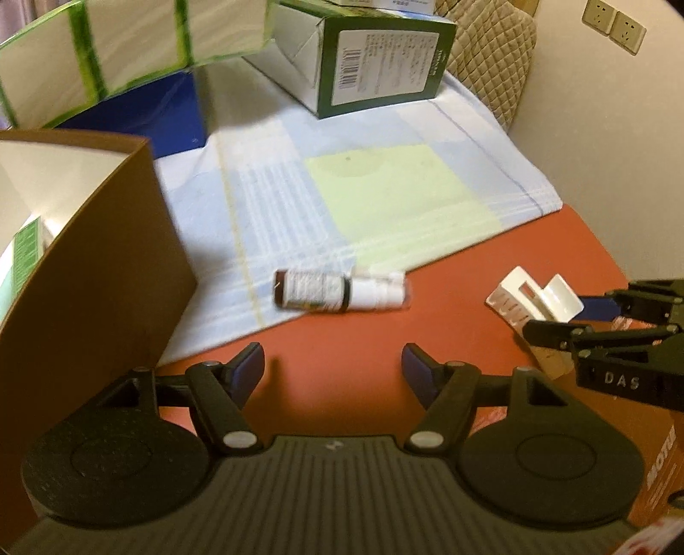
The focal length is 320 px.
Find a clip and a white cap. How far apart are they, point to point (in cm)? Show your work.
Clip: pixel (535, 295), depth ~ 19.6 cm
White cap: pixel (376, 292), depth ~ 20.1 cm
Gap across the image ~ 11.7 cm
Depth gap = 20.1 - 19.6 = 0.5 cm
Straight-line distance = sqrt(gap across the image**2 + depth gap**2) = sqrt(11.7**2 + 0.5**2) = 11.7 cm
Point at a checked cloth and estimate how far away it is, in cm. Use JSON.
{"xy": [385, 188], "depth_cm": 27.5}
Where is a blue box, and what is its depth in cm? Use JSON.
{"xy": [150, 115], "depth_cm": 22.7}
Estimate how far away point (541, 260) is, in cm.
25.4
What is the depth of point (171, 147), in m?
0.268
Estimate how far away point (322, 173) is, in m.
0.277
